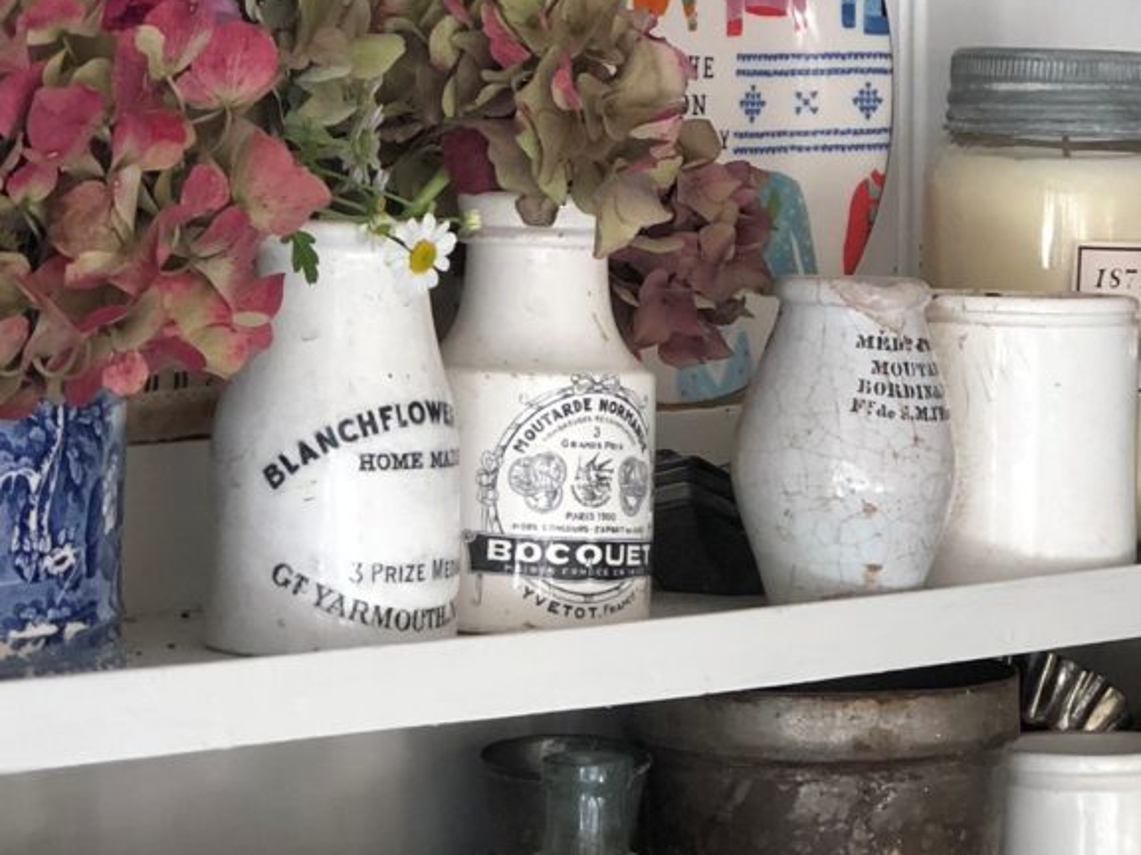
depth at the point at [961, 563]:
4.8 feet
camera-to-cream stoneware jar with print @ [337, 464] distance:
4.3 feet
the rusty metal tin @ [844, 824] z distance from camera:
4.6 feet
camera-to-point at [735, 54] distance:
5.2 feet
distance between the rusty metal tin @ [844, 824] and the cream stoneware jar with print @ [337, 464]:
0.8 feet
point-to-point distance the point at [961, 563]–the point at [854, 339]:
0.3 feet
distance the point at [735, 54] to the point at [926, 640]:
0.9 feet
distance from camera to the point at [854, 339]:
4.6 feet
